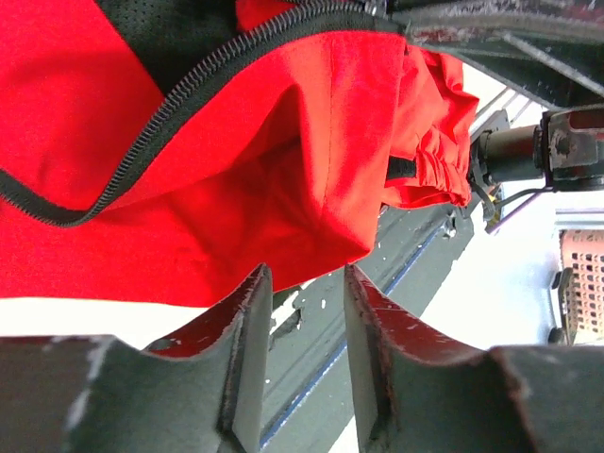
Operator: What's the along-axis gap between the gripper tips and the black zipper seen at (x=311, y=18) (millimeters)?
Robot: 27 millimeters
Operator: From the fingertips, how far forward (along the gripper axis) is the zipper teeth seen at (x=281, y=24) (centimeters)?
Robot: 2.4 centimeters
